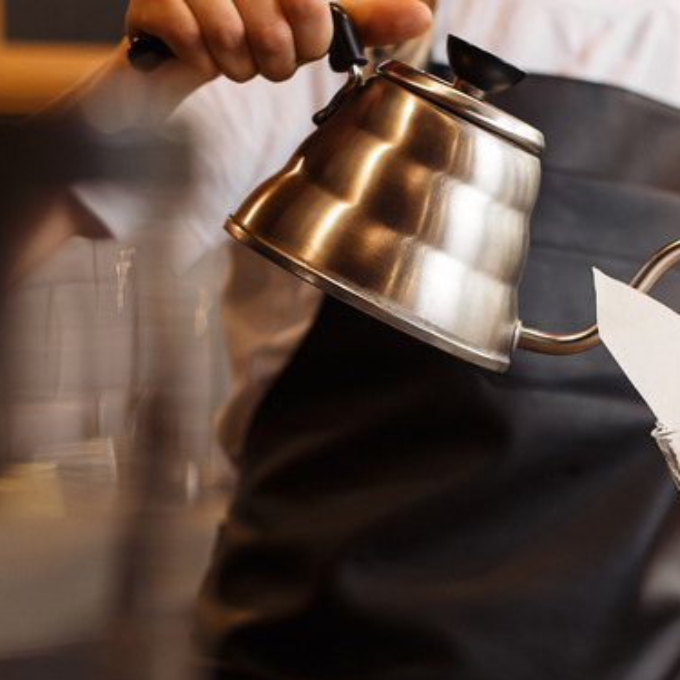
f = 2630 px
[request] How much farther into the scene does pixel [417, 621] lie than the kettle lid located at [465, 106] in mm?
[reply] It's 343 mm farther away.
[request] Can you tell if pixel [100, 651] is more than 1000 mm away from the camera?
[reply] Nope.
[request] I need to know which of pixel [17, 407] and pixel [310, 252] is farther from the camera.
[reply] I think pixel [310, 252].
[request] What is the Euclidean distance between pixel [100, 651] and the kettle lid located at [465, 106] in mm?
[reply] roughly 447 mm
